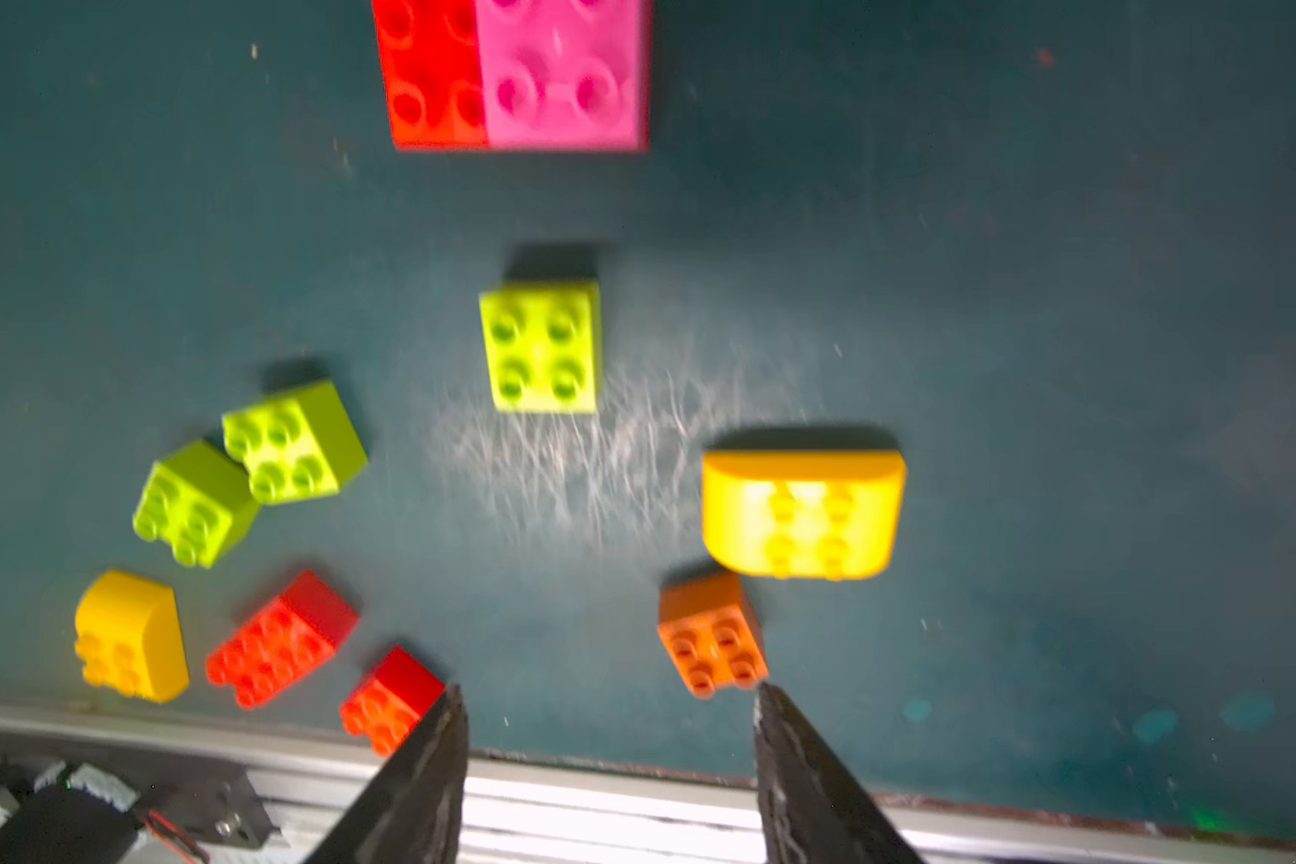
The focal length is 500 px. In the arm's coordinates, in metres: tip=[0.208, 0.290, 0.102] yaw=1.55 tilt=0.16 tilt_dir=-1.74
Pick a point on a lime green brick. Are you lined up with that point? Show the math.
Lime green brick: at (539, 319)
Going straight down, the gripper lands at: (638, 470)
Error right in the picture ≈ -0.028 m
Error up in the picture ≈ 0.055 m
Picture right, in the arm's axes = (cos(yaw), sin(yaw)) = (cos(1.55), sin(1.55)) = (0.021, 1.000)
Picture up, in the arm's axes = (-sin(yaw), cos(yaw)) = (-1.000, 0.021)
Move = error right * picture right + error up * picture up = -0.028 * (0.021, 1.000) + 0.055 * (-1.000, 0.021) = (-0.056, -0.027) m
New position = tip + move = (0.208, 0.290) + (-0.056, -0.027) = (0.152, 0.263) m
Distance to move = sqrt((-0.056)^2 + (-0.027)^2) = 0.062 m
Lined up (within 0.02 m)? 0.062 >= 0.02, so no
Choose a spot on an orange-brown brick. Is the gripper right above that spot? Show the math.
Orange-brown brick: at (712, 637)
Going straight down, the gripper lands at: (638, 470)
Error right in the picture ≈ 0.031 m
Error up in the picture ≈ -0.052 m
Picture right, in the arm's axes = (cos(yaw), sin(yaw)) = (cos(1.55), sin(1.55)) = (0.021, 1.000)
Picture up, in the arm's axes = (-sin(yaw), cos(yaw)) = (-1.000, 0.021)
Move = error right * picture right + error up * picture up = 0.031 * (0.021, 1.000) + (-0.052) * (-1.000, 0.021) = (0.053, 0.030) m
New position = tip + move = (0.208, 0.290) + (0.053, 0.030) = (0.261, 0.320) m
Distance to move = sqrt(0.053^2 + 0.030^2) = 0.061 m
Lined up (within 0.02 m)? 0.061 >= 0.02, so no
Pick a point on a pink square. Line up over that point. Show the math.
Pink square: at (564, 50)
Going straight down, the gripper lands at: (638, 470)
Error right in the picture ≈ -0.015 m
Error up in the picture ≈ 0.110 m
Picture right, in the arm's axes = (cos(yaw), sin(yaw)) = (cos(1.55), sin(1.55)) = (0.021, 1.000)
Picture up, in the arm's axes = (-sin(yaw), cos(yaw)) = (-1.000, 0.021)
Move = error right * picture right + error up * picture up = -0.015 * (0.021, 1.000) + 0.110 * (-1.000, 0.021) = (-0.110, -0.013) m
New position = tip + move = (0.208, 0.290) + (-0.110, -0.013) = (0.098, 0.277) m
Distance to move = sqrt((-0.110)^2 + (-0.013)^2) = 0.111 m
Lined up before moving (within 0.02 m)? 0.111 >= 0.02, so no
